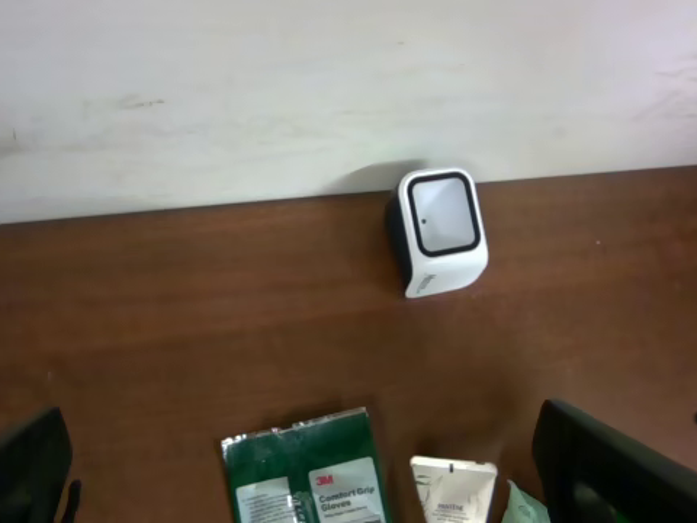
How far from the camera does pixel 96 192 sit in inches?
18.63

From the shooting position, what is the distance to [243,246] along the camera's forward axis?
1.753 feet

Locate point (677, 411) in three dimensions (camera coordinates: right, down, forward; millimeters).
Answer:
(369, 170, 563)

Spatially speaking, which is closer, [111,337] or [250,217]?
[111,337]

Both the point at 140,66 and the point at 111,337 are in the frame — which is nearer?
the point at 140,66

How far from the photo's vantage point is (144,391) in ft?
1.474

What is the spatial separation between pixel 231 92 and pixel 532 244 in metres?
0.418

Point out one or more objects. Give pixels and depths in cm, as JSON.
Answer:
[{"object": "green pack", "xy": [304, 472], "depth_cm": 43.3}, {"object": "tube", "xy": [452, 487], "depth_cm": 43.7}]

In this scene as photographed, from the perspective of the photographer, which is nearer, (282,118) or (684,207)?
(282,118)

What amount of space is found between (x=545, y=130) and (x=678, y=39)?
13.5cm

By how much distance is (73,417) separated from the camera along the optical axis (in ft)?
1.396

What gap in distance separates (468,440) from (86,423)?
382 millimetres

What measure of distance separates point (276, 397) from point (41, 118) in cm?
33.1

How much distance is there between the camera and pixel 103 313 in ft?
1.544

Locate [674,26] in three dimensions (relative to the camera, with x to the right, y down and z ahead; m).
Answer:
(0.283, -0.205, 0.437)

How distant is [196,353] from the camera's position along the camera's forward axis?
475mm

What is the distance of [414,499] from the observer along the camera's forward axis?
18.28 inches

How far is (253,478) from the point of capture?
0.430 m
